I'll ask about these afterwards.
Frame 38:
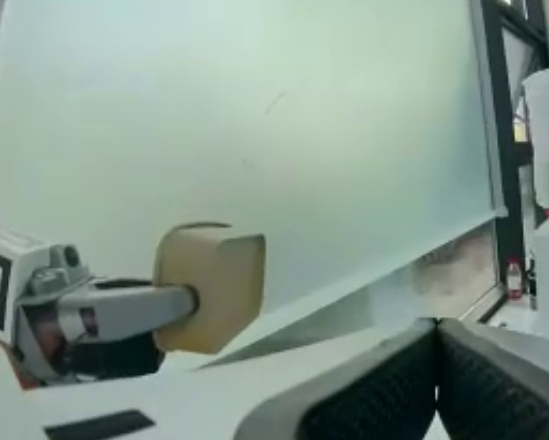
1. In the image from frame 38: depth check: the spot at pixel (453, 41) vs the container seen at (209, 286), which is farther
spot at pixel (453, 41)
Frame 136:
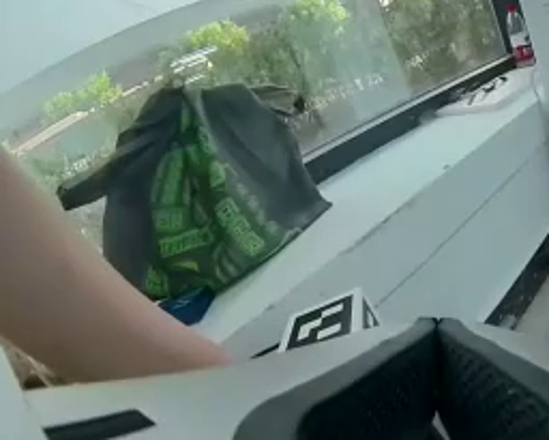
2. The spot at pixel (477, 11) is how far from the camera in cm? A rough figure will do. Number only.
82
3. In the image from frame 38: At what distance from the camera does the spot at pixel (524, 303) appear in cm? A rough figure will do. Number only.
113
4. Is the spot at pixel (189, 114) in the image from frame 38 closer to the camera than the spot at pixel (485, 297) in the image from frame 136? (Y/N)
N
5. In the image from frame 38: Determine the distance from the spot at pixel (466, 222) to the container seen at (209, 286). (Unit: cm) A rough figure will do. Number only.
118
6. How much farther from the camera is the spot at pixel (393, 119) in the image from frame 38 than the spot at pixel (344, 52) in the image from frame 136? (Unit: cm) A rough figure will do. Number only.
19
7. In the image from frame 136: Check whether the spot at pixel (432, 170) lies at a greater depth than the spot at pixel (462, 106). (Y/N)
N
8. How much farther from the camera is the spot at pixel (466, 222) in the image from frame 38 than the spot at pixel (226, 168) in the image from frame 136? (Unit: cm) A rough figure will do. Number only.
70
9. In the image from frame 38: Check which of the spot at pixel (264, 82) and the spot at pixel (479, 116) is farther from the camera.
spot at pixel (479, 116)
